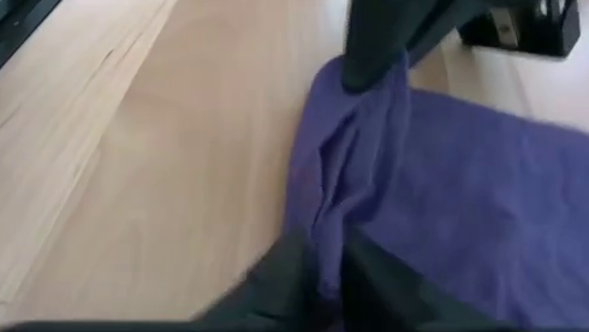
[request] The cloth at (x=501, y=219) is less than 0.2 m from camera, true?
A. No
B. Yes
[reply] B
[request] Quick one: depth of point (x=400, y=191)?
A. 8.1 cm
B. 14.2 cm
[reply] B
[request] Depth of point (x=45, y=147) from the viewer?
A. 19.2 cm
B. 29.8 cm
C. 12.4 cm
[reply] C
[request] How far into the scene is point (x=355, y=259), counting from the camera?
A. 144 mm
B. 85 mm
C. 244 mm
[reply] B
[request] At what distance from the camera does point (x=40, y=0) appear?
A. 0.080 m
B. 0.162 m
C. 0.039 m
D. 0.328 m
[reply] B
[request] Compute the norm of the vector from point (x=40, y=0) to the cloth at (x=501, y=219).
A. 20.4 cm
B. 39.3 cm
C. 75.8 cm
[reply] A
